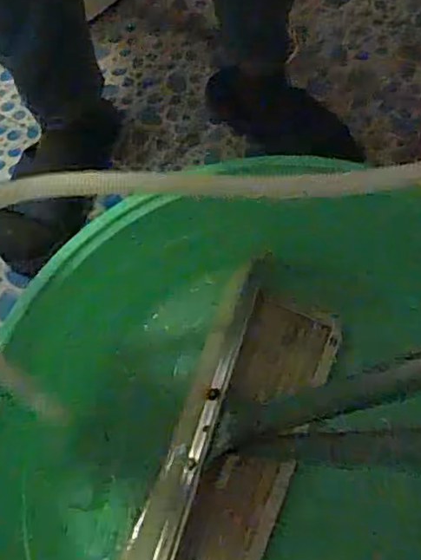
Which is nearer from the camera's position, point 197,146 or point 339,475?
point 339,475

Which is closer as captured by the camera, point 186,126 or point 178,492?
point 178,492

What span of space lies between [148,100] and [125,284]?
0.369 metres

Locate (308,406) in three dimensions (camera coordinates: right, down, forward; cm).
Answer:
(10.2, 12.7, 64.2)

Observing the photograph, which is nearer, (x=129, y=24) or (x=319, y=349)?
(x=319, y=349)

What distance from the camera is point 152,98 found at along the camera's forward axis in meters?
0.893

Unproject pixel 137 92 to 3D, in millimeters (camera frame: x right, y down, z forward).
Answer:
(-116, -301, 902)

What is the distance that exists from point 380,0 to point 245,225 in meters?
0.570

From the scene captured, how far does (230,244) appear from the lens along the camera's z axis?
67.8 centimetres

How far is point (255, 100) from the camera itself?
81.0cm

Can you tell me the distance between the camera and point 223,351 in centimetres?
64.9

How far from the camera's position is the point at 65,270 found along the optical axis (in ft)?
1.846

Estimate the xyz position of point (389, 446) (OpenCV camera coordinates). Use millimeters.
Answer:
(176, 158, 610)

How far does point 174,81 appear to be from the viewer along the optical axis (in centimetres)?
89.7

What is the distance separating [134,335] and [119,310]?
0.103 ft

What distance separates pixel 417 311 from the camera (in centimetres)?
61.8

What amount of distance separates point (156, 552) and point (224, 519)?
0.244 feet

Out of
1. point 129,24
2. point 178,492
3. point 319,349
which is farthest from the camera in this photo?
point 129,24

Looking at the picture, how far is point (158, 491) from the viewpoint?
615 mm

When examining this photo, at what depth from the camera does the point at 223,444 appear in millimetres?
622

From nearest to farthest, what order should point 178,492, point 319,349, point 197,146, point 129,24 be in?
point 178,492
point 319,349
point 197,146
point 129,24

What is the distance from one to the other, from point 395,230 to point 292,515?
303 millimetres

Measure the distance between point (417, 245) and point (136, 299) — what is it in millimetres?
307
